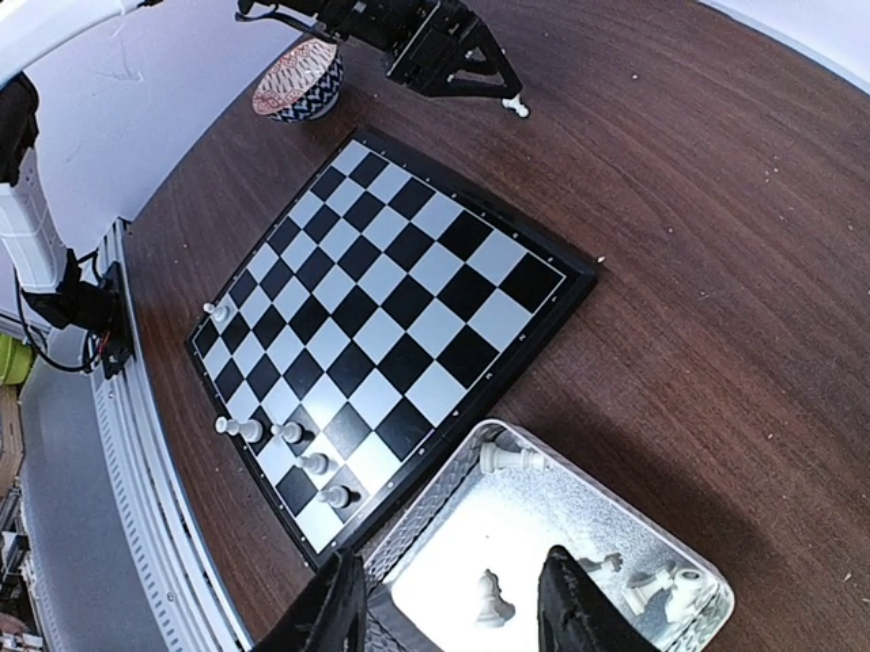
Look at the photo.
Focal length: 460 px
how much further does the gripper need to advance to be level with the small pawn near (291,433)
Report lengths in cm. To be level with the small pawn near (291,433), the gripper must still advance 20.3 cm.
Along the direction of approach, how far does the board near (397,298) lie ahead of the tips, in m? Along the gripper's pointing direction, the board near (397,298) lies ahead of the fingertips by 0.248 m.
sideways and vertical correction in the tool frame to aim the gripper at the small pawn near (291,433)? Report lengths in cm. To center the small pawn near (291,433) on the tool axis, the gripper moves 11.5 cm left and 12.0 cm down.
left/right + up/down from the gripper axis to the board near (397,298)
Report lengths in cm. Aligning the claw with the board near (397,298) in the end effector's frame takes 3.5 cm left and 3.0 cm down.
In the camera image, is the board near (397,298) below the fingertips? No.
